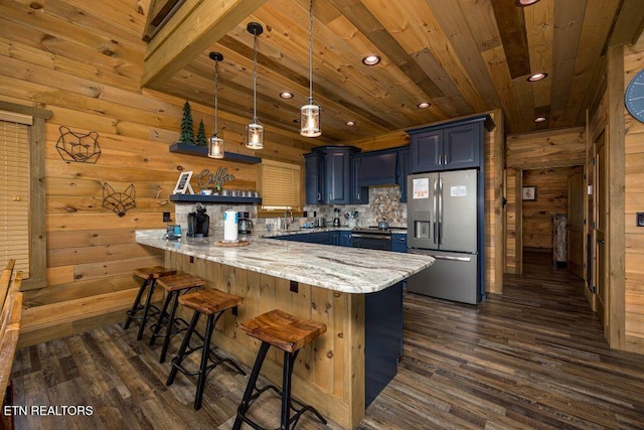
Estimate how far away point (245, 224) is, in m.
3.943
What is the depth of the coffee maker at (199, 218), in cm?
327.0
